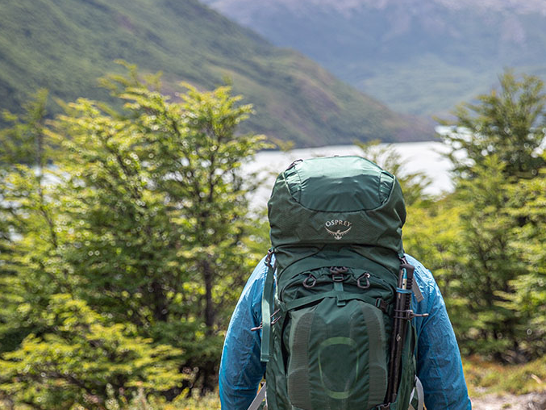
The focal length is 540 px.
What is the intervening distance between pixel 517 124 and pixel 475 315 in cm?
648

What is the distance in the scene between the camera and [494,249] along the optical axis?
13950 mm

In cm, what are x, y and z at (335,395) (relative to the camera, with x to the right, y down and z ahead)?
(22, 66, 183)

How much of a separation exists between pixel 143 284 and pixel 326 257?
363 inches

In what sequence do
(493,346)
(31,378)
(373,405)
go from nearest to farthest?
(373,405) < (31,378) < (493,346)

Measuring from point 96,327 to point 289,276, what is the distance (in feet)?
25.3

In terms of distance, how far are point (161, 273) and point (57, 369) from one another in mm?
2430

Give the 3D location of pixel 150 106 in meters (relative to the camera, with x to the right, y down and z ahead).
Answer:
(-2.41, -1.92, 11.06)

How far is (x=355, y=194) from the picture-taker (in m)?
1.98

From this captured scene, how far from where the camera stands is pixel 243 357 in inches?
86.0

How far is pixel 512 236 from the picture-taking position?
13673 millimetres

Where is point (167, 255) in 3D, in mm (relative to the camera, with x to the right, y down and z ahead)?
(-1946, 947, 10156)

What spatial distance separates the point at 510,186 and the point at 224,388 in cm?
1325

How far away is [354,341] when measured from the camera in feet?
6.06

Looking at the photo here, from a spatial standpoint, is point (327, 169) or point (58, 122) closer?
point (327, 169)

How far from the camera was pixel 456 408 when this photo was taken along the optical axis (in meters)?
2.06

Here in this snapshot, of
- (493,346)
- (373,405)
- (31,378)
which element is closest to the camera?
(373,405)

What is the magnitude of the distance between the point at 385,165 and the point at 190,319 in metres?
8.72

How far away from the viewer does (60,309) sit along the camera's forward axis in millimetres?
10167

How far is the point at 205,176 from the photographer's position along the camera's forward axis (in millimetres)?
10924

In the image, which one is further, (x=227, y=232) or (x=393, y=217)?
(x=227, y=232)

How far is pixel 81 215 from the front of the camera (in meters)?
10.8

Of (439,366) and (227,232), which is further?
(227,232)
